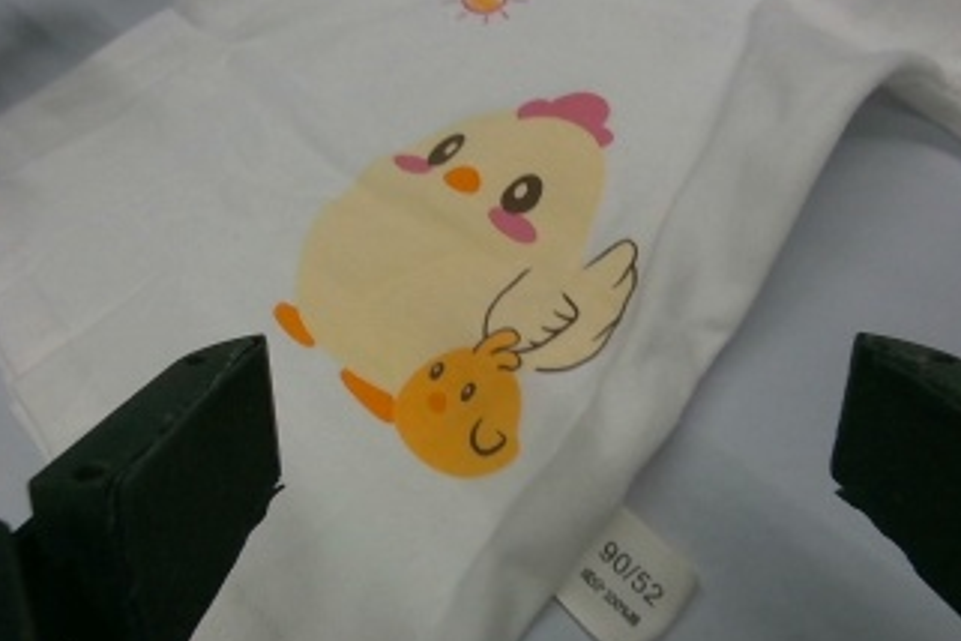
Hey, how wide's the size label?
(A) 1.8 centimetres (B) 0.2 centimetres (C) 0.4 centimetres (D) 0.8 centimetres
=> (A)
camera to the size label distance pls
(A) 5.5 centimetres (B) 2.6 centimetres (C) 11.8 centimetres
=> (C)
